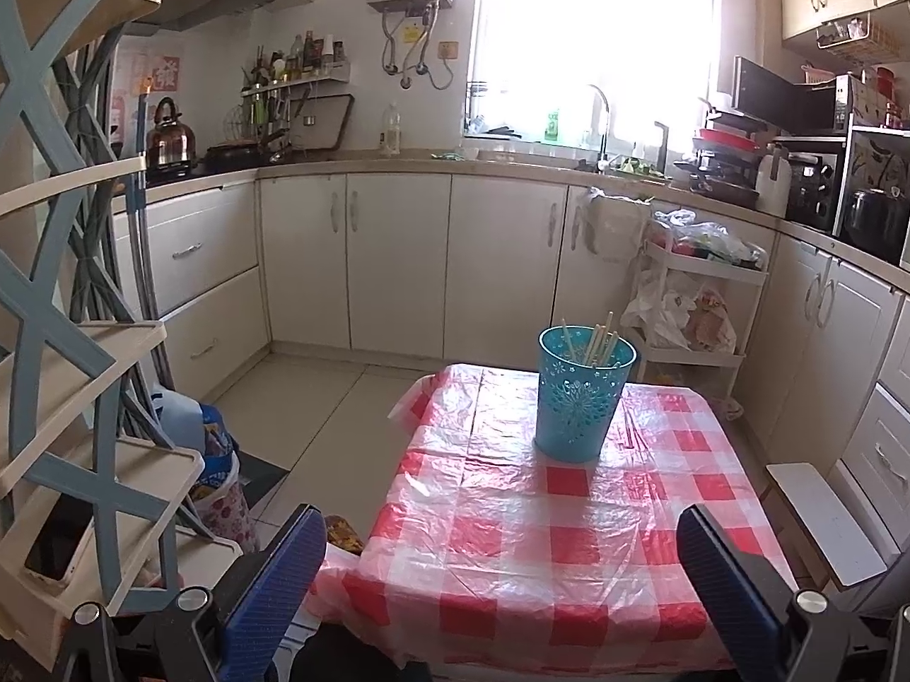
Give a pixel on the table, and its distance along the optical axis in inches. [544, 547], 18.2 in
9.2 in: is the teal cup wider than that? No.
